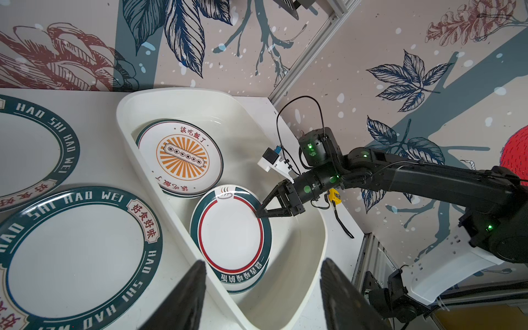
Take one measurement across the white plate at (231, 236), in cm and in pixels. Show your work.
Real size ≈ 19.1 cm
Edges: (207, 193), (262, 275)
Apparent size = sqrt((262 - 207)^2 + (275 - 193)^2) = 99 px
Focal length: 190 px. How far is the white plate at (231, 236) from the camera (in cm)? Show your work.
Depth = focal length * real size / apparent size = 190 * 19.1 / 99 = 36.7 cm
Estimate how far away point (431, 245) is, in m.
0.678
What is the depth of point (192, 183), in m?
0.388
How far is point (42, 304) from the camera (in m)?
0.214
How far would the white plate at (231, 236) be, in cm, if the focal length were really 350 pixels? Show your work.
Depth = focal length * real size / apparent size = 350 * 19.1 / 99 = 67.5 cm
